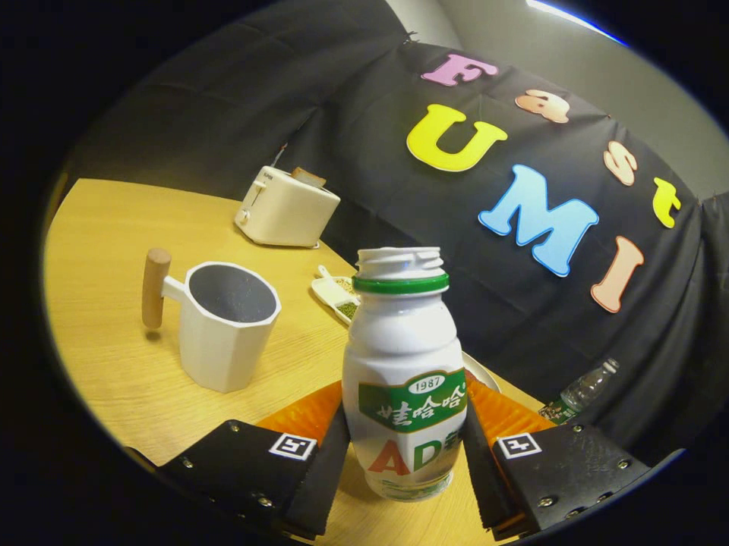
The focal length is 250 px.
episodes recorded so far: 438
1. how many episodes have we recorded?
438 episodes
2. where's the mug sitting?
It's on the wooden table, to the left of the white bottle held by the gripper.
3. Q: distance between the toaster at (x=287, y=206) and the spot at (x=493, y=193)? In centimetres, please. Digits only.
64.6
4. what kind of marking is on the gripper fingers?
Each one has a square black-and-white fiducial-style tag.
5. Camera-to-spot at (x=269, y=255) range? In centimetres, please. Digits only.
61.5
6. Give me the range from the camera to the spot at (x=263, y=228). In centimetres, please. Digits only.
60.7
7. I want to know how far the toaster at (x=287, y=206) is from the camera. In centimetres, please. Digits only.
60.8
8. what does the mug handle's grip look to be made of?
Light brown wood
